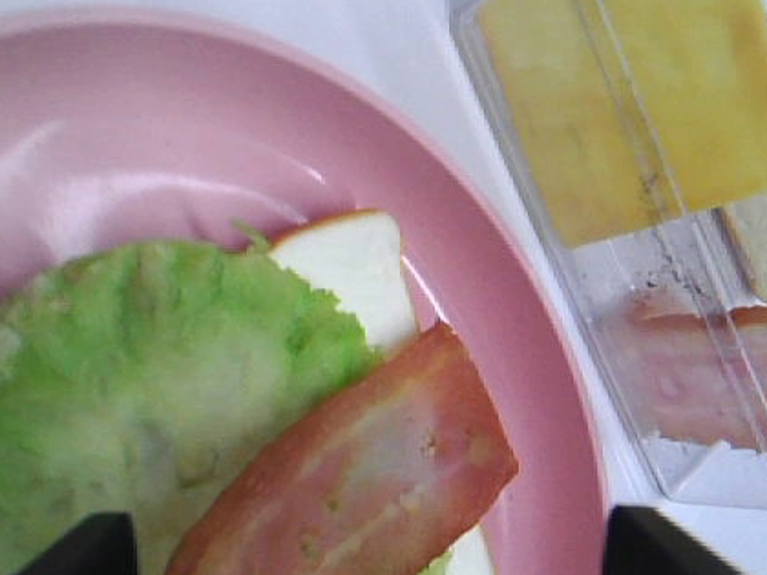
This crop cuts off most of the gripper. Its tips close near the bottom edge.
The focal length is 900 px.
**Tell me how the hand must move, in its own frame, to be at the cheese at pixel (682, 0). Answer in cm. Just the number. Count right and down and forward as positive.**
(8.1, -7.0, 13.9)

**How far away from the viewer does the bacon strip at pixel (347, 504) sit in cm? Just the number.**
17.9

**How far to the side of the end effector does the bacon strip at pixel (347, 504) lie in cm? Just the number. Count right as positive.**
-0.3

